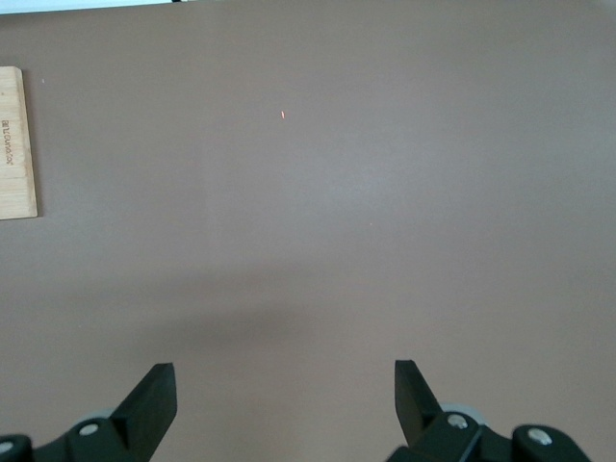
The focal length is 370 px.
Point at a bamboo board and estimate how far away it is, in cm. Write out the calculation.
Position in the image: (14, 144)
Edge pixels: (18, 68), (18, 218)
Span in the image = 218 - 68 = 150 px
Physical span: about 24.1 cm
Distance = focal length * physical span / span in the image = 370 * 24.1 / 150 = 59.4 cm
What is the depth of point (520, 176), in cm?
62.7
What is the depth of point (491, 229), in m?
0.63
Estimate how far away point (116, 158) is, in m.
0.61
